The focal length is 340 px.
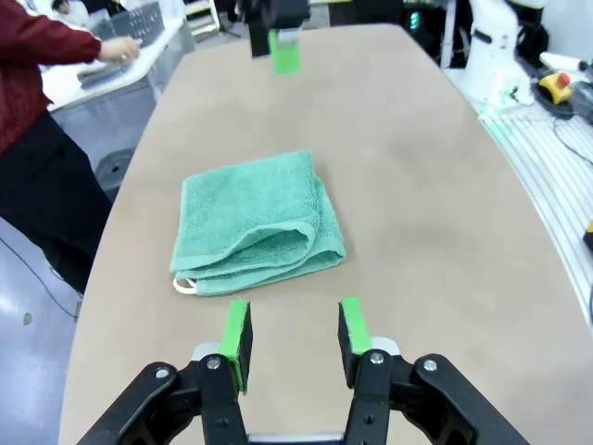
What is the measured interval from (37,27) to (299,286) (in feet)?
2.313

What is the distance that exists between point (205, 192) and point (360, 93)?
33.0 centimetres

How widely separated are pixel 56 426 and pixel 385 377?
1.657m

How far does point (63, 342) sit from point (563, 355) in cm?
179.4

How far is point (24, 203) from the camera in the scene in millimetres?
602

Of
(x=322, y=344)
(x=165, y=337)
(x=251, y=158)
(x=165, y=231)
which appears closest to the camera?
(x=322, y=344)

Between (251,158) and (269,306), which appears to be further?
(251,158)

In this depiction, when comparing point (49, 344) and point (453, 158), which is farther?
point (49, 344)

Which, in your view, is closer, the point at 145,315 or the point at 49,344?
the point at 145,315

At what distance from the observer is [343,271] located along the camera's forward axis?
351 millimetres

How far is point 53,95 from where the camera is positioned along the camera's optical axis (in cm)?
89.9

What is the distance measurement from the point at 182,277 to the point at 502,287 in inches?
13.79

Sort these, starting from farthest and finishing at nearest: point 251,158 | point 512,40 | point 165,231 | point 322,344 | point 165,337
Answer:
point 512,40 > point 251,158 > point 165,231 > point 165,337 > point 322,344

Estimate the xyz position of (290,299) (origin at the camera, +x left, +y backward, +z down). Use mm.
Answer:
(5, -338, 73)

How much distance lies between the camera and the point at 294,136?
1.647 ft

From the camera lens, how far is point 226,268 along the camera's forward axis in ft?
1.160

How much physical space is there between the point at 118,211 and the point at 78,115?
8.419ft

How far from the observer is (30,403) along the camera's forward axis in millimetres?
1089

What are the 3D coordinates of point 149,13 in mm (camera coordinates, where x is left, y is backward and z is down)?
(501, -913, -737)

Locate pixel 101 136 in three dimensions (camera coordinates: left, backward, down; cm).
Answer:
(150.4, -224.4, -70.8)

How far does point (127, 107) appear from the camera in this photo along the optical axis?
2.324 meters

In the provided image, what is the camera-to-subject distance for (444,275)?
1.081 ft

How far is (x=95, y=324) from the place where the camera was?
1.126ft
